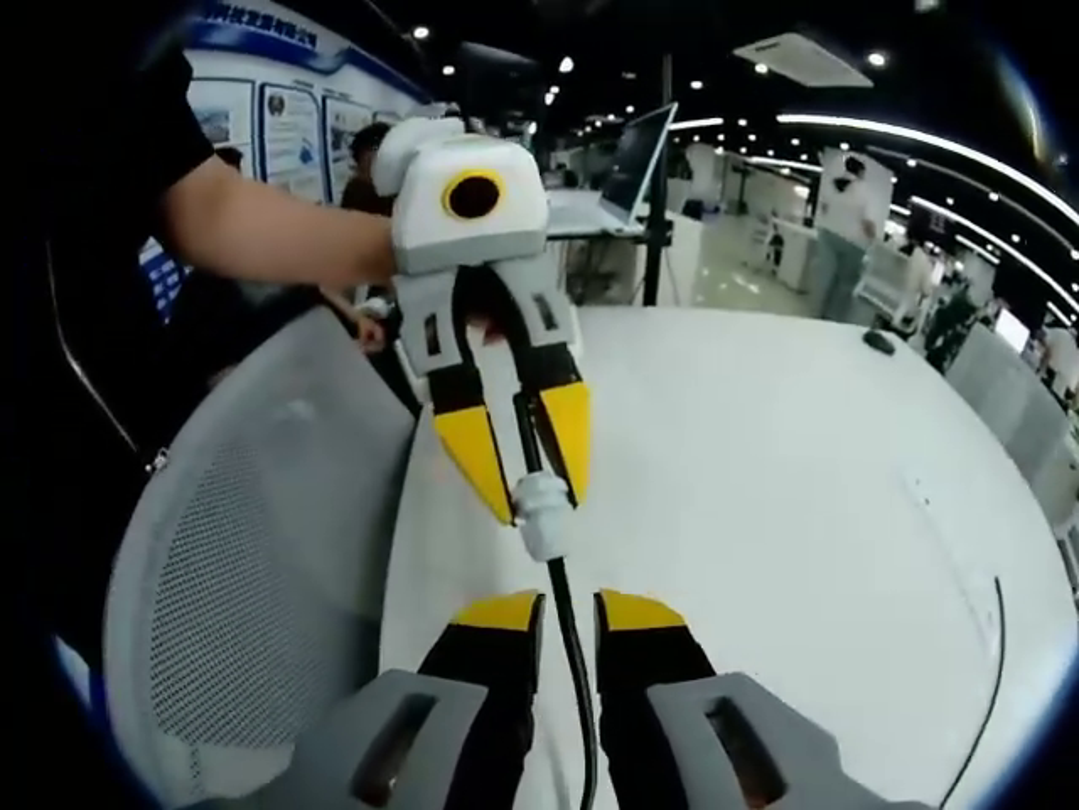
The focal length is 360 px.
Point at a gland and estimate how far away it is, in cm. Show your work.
Position in the image: (540, 507)
Opposite edges: (516, 523), (570, 510)
Size in the image = √((570 - 516)² + (523 - 510)²) = 56 px
Actual size ≈ 2.0 cm
Distance = focal length × actual size / size in the image = 360 × 2.0 / 56 = 12.9 cm
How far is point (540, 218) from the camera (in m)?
0.155
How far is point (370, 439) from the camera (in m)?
0.303
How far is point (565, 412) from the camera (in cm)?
14.4
